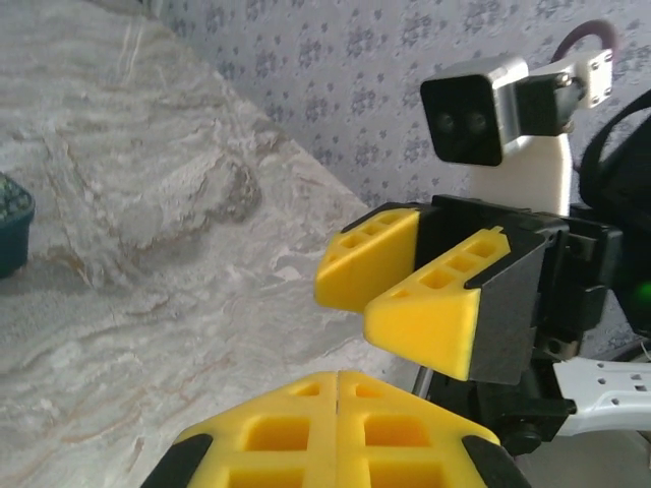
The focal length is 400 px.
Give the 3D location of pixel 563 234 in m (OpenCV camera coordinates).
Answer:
(0.090, -0.004, 0.152)

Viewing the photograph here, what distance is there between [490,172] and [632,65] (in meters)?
0.453

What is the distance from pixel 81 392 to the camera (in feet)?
0.966

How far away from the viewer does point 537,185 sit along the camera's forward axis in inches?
6.84

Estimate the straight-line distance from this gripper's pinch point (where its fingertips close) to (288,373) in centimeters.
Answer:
32.1

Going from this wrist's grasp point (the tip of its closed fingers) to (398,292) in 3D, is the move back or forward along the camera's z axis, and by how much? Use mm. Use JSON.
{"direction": "forward", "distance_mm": 46}

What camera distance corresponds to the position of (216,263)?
426 millimetres

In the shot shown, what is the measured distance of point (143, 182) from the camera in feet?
1.433

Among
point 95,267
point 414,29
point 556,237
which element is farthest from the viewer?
point 414,29

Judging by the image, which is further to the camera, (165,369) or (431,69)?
(431,69)

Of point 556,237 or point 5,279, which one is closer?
point 556,237

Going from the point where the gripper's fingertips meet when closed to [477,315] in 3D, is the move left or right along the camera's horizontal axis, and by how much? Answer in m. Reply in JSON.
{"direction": "right", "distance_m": 0.046}

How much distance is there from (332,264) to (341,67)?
54.4cm

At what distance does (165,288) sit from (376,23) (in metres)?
0.471

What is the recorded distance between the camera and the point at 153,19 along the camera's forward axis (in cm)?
63.0

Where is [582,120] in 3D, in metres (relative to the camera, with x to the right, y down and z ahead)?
(0.329, -0.162, 0.517)

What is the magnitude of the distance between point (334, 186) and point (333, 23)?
0.806 ft

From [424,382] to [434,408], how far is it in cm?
42.3

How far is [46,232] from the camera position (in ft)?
1.144

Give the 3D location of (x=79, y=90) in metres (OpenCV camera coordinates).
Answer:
(-0.294, -0.180, 0.463)

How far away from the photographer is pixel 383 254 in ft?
0.596

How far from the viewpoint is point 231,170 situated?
52.4 cm

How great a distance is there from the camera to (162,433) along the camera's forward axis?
1.009ft

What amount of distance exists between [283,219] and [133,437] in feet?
0.990

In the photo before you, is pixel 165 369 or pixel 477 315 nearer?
pixel 477 315

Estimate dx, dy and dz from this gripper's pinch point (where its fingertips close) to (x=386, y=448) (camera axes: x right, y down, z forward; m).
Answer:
(0.007, -0.004, -0.034)

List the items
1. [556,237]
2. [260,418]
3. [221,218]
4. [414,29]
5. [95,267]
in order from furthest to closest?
[414,29] > [221,218] > [95,267] > [556,237] > [260,418]
